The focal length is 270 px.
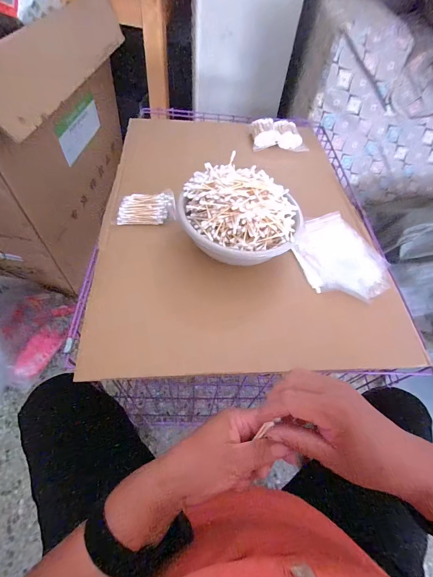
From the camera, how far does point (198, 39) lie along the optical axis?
2.969 ft

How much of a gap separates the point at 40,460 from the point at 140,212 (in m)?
0.41

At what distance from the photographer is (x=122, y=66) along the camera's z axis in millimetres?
1044

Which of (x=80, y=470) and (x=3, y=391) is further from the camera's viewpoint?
(x=3, y=391)

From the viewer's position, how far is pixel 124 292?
499mm

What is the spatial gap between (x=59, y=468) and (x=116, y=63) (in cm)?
128.9

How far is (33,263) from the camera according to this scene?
900mm

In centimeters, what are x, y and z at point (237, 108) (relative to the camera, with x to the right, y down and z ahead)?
(7.9, -68.7, 104.6)

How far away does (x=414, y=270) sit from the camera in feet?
2.79

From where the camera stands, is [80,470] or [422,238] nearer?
[80,470]

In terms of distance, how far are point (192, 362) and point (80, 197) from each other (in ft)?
2.52

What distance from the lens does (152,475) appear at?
0.812 ft

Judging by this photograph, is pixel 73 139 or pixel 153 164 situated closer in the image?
pixel 153 164

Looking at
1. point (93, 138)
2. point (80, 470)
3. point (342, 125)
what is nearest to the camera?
point (80, 470)

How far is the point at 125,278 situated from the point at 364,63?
771 millimetres

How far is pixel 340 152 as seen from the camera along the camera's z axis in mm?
855

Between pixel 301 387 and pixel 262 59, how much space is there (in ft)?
3.60

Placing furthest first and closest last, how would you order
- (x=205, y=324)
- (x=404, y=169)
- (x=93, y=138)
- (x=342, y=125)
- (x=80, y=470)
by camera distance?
(x=93, y=138), (x=404, y=169), (x=342, y=125), (x=205, y=324), (x=80, y=470)

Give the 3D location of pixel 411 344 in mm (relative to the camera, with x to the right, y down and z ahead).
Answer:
(303, 86, 426)

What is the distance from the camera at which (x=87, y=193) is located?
1.01 m

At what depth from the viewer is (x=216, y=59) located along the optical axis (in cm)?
93.8

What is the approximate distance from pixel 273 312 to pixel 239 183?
28.0 cm

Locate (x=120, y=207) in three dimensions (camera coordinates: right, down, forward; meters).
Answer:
(-0.159, -0.134, 0.457)
